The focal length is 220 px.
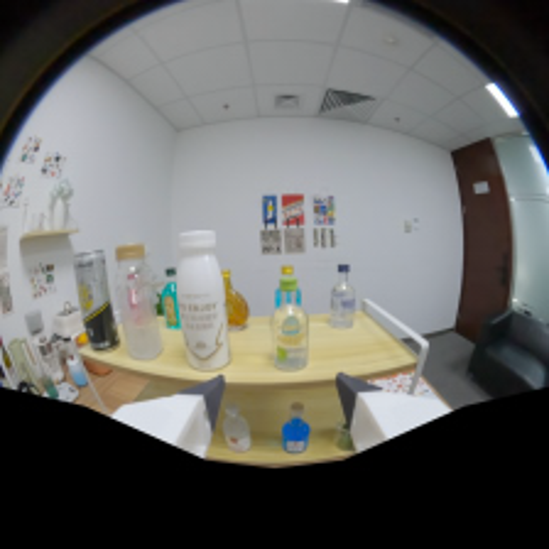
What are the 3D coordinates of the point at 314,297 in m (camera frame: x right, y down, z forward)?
(0.397, 0.215, 2.082)

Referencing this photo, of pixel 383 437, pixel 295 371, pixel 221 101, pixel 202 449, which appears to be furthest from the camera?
pixel 221 101

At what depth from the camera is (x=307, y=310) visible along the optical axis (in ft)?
6.895

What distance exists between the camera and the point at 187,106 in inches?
54.66

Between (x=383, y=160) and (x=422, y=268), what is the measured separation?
1.288 m

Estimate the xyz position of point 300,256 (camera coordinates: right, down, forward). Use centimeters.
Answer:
(24.3, -18.9, 202.1)

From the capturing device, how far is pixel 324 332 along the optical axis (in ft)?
1.014

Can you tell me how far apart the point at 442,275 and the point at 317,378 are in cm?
274.4

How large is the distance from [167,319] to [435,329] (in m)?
2.986

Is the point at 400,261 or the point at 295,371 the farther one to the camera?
the point at 400,261

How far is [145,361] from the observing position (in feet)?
0.711

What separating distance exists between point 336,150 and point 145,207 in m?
1.890

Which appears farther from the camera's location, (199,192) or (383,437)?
(199,192)

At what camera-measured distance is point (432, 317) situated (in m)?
2.122

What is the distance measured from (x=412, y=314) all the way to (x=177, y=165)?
3.129 metres

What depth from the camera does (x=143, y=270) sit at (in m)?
0.221

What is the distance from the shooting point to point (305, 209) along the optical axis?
1.954 meters

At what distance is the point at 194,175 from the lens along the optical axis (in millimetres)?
1903

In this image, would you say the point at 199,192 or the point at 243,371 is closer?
the point at 243,371

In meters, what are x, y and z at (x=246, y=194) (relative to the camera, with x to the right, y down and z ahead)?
(-0.270, -0.776, 1.935)

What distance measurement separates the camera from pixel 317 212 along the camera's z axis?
1956mm

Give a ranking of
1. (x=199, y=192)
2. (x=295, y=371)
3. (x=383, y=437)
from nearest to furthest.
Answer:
(x=383, y=437) → (x=295, y=371) → (x=199, y=192)

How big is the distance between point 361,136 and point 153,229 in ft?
7.562
